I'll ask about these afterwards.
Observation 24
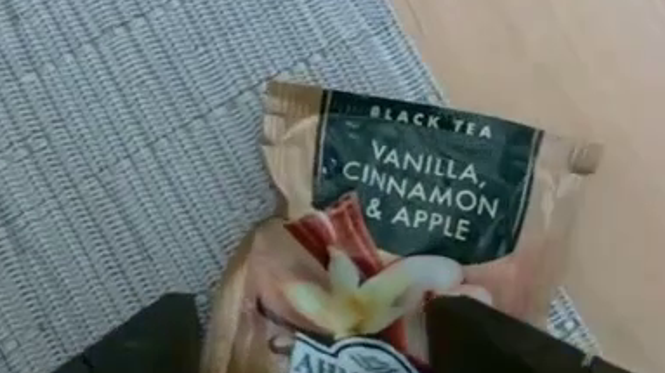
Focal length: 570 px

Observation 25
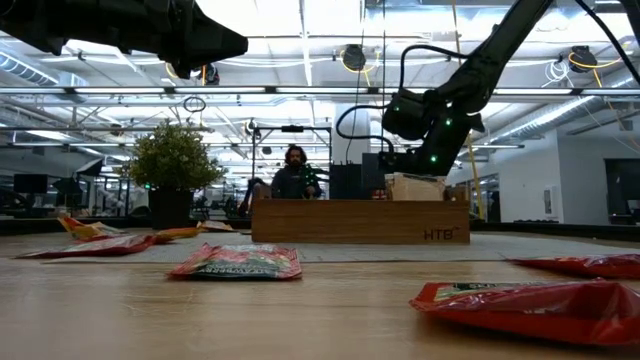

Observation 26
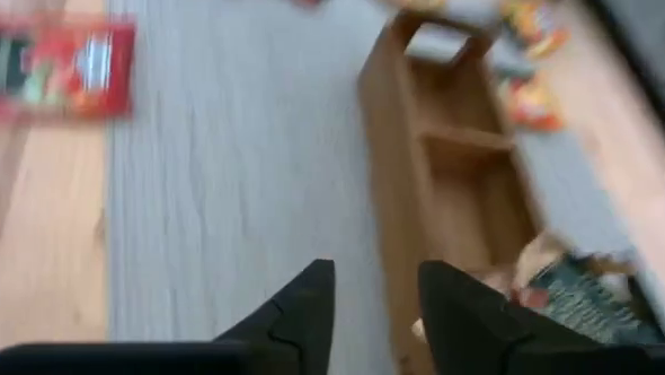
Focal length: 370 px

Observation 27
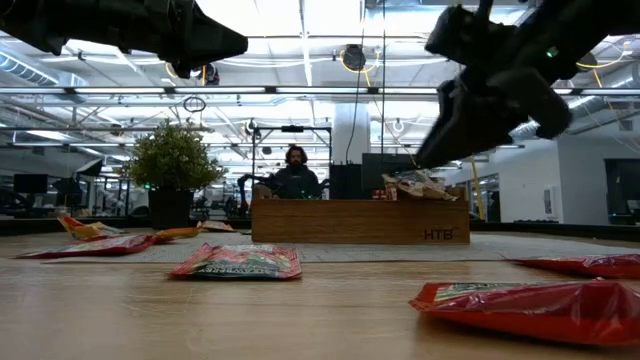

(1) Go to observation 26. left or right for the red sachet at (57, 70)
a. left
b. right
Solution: a
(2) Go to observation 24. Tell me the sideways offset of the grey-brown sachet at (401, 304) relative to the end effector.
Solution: Right: 1.4cm.
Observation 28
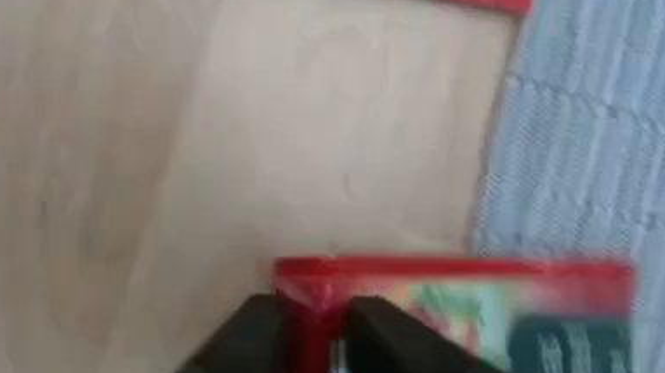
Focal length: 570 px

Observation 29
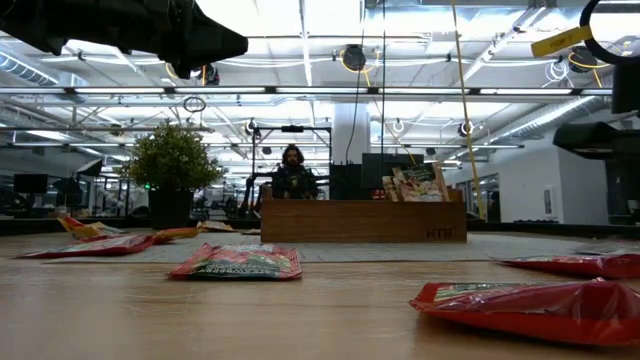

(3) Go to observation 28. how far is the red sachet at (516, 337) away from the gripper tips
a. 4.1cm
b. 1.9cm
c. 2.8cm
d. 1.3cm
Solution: a
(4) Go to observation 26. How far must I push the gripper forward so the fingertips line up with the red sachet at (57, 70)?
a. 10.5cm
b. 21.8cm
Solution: a
